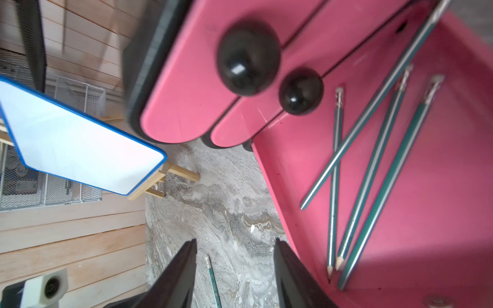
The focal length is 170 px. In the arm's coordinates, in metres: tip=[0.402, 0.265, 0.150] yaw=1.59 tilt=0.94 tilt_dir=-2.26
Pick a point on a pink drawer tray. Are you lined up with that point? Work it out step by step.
Pink drawer tray: at (428, 252)
Where the gripper would land if it went straight down: (324, 212)
Gap right in the picture ≈ 0.074 m
Gap up in the picture ≈ -0.017 m
Picture right, in the arm's axes = (cos(yaw), sin(yaw)) = (cos(1.59), sin(1.59)) = (-0.019, 1.000)
Picture up, in the arm's axes = (-sin(yaw), cos(yaw)) = (-1.000, -0.019)
Move = gap right × picture right + gap up × picture up = 0.074 × (-0.019, 1.000) + (-0.017) × (-1.000, -0.019) = (0.016, 0.074) m
Target = tip + move = (0.402, 0.265) + (0.016, 0.074) = (0.418, 0.339) m
Distance to move = √(0.016² + 0.074²) = 0.076 m
Lined up (within 0.02 m)? 0.076 ≥ 0.02, so no
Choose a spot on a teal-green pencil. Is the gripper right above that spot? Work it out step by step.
Teal-green pencil: at (437, 79)
Where the gripper would land if it went straight down: (324, 212)
Gap right in the picture ≈ 0.085 m
Gap up in the picture ≈ 0.103 m
Picture right, in the arm's axes = (cos(yaw), sin(yaw)) = (cos(1.59), sin(1.59)) = (-0.019, 1.000)
Picture up, in the arm's axes = (-sin(yaw), cos(yaw)) = (-1.000, -0.019)
Move = gap right × picture right + gap up × picture up = 0.085 × (-0.019, 1.000) + 0.103 × (-1.000, -0.019) = (-0.105, 0.083) m
Target = tip + move = (0.402, 0.265) + (-0.105, 0.083) = (0.297, 0.348) m
Distance to move = √((-0.105)² + 0.083²) = 0.134 m
Lined up (within 0.02 m)? 0.134 ≥ 0.02, so no
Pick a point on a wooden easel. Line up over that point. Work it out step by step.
Wooden easel: at (168, 167)
Where the gripper would land if it went straight down: (324, 212)
Gap right in the picture ≈ -0.252 m
Gap up in the picture ≈ 0.045 m
Picture right, in the arm's axes = (cos(yaw), sin(yaw)) = (cos(1.59), sin(1.59)) = (-0.019, 1.000)
Picture up, in the arm's axes = (-sin(yaw), cos(yaw)) = (-1.000, -0.019)
Move = gap right × picture right + gap up × picture up = -0.252 × (-0.019, 1.000) + 0.045 × (-1.000, -0.019) = (-0.040, -0.253) m
Target = tip + move = (0.402, 0.265) + (-0.040, -0.253) = (0.362, 0.012) m
Distance to move = √((-0.040)² + (-0.253)²) = 0.256 m
Lined up before the move (within 0.02 m)? 0.256 ≥ 0.02, so no
